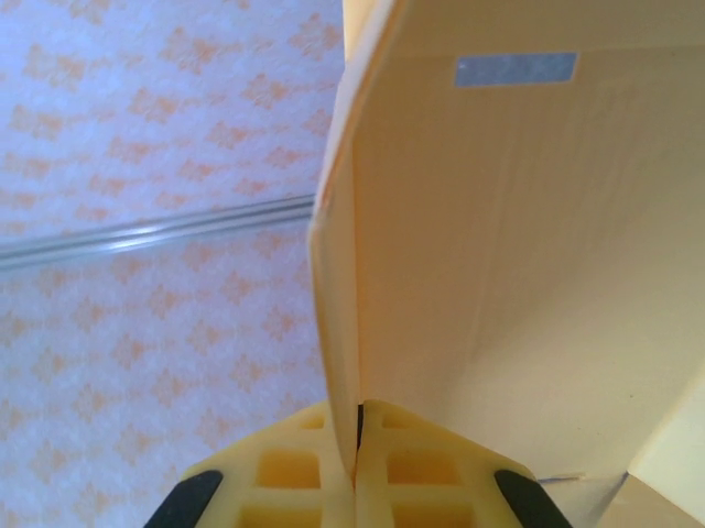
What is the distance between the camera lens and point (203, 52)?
1.359ft

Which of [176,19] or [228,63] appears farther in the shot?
[228,63]

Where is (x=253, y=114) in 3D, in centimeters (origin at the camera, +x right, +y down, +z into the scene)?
(-12.4, -17.6, 51.8)

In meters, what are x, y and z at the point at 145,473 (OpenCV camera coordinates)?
(-0.311, 0.315, 0.630)

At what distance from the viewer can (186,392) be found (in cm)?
66.8

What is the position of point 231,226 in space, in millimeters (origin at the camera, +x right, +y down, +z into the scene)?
(-215, -59, 739)

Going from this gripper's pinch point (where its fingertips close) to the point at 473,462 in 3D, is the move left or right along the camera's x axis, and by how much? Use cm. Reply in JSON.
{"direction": "right", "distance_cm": 1.7}

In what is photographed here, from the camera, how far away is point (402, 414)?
8.3 centimetres

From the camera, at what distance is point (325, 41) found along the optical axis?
429 millimetres

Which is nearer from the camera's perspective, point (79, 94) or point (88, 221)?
point (79, 94)

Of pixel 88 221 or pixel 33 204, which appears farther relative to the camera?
pixel 88 221

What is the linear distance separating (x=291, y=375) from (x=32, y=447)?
1.285 feet

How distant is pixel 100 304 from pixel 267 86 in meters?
0.476

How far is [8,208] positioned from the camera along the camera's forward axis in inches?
23.65

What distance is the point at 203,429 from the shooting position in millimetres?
652

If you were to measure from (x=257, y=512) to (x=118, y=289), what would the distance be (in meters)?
0.759

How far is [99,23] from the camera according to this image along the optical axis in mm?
365

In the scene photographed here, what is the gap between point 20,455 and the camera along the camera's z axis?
628mm

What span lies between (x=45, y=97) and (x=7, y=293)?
43.4 cm

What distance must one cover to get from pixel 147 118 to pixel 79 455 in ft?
1.659

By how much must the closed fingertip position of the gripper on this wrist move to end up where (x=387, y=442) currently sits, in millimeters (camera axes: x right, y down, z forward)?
(5, -5, -22)

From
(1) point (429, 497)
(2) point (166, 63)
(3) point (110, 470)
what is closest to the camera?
(1) point (429, 497)

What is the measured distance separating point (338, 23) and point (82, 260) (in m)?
0.592

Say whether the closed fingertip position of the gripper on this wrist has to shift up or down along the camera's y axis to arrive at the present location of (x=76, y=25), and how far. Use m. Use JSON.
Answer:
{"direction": "up", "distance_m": 0.235}

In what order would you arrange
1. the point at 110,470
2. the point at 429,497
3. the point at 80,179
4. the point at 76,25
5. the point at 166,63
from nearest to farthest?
the point at 429,497 → the point at 76,25 → the point at 166,63 → the point at 80,179 → the point at 110,470

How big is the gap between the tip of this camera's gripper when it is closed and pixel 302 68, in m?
0.443

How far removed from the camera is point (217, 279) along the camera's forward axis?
0.724m
